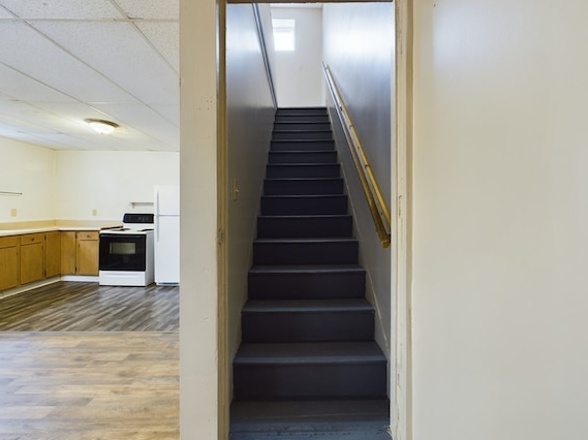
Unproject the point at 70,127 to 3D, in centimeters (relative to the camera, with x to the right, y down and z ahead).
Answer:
(-315, -131, 441)

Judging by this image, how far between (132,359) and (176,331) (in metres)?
0.64

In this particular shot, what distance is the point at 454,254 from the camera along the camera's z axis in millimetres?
880

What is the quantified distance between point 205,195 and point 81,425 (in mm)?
1685

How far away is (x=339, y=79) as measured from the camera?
370 centimetres

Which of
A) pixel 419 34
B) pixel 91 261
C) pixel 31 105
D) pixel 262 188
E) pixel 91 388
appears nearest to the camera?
pixel 419 34

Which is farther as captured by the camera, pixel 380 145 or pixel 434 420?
pixel 380 145

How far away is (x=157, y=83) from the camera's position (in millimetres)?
2884

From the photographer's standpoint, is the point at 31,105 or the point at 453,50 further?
the point at 31,105

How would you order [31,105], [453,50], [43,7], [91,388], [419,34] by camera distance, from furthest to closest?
[31,105] → [91,388] → [43,7] → [419,34] → [453,50]

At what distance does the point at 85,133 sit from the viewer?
4751 millimetres

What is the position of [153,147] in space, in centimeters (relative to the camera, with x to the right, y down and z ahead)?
(-253, -131, 560)

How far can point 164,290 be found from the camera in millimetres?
4937

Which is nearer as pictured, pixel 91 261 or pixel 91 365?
pixel 91 365

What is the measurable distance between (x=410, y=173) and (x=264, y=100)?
2.54 meters

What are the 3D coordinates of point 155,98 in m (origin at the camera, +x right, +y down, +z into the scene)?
(-1.46, -1.28, 3.29)

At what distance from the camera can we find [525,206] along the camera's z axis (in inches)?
25.4

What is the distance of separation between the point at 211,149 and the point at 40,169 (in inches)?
242

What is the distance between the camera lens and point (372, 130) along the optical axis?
2.10 m

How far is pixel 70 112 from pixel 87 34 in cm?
210

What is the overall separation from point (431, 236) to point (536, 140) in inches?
18.0

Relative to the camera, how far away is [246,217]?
2101 millimetres

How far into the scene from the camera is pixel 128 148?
5694mm
